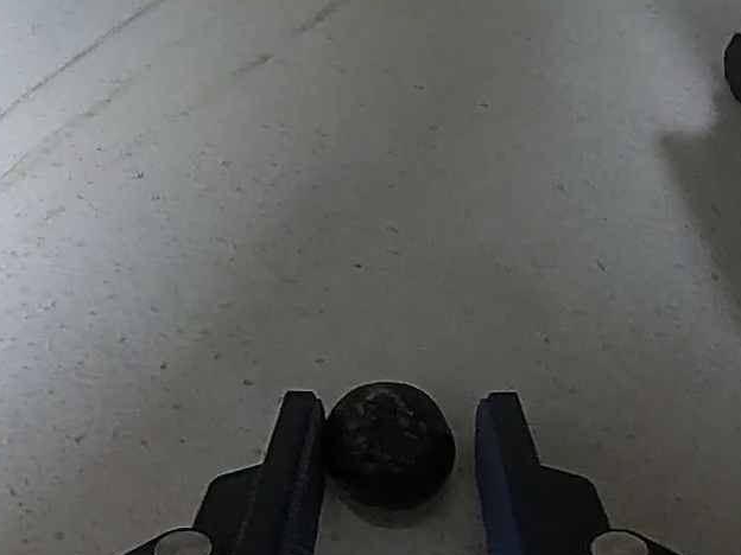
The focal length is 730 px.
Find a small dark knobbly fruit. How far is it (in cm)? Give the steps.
Location: (386, 463)
Opposite edges: (389, 382), (389, 510)
Size in pixels = 510 - 382 = 128 px
Real size ≈ 2.2 cm
Depth = focal length · real size / size in pixels = 730 · 2.2 / 128 = 12.5 cm
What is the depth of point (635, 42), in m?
0.196
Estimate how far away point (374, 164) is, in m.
0.170
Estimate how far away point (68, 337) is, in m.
0.143
